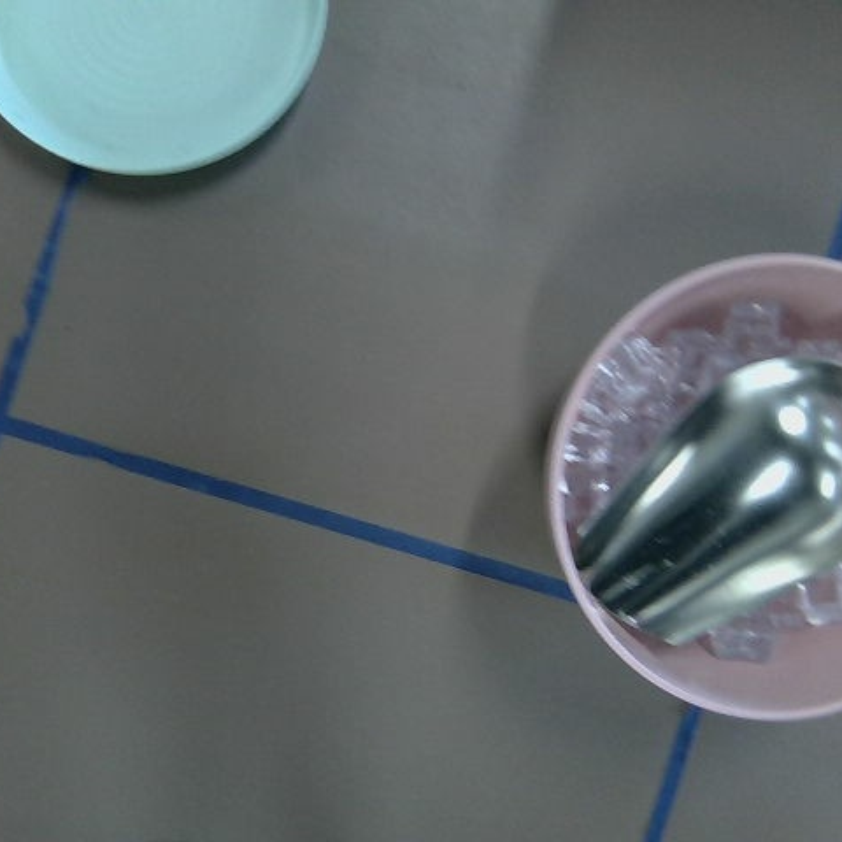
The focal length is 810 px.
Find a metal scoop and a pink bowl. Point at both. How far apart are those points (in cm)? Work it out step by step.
Metal scoop: pixel (786, 469), depth: about 35.4 cm
Pink bowl: pixel (821, 670), depth: about 37.2 cm
Offset across the image: about 9.7 cm
Depth offset = 37.2 - 35.4 = 1.8 cm
Straight-line distance = sqrt(offset across the image^2 + depth offset^2) = sqrt(9.7^2 + 1.8^2) = 9.9 cm
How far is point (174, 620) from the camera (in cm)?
42.2
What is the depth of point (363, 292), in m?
0.430
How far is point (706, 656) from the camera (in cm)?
39.2
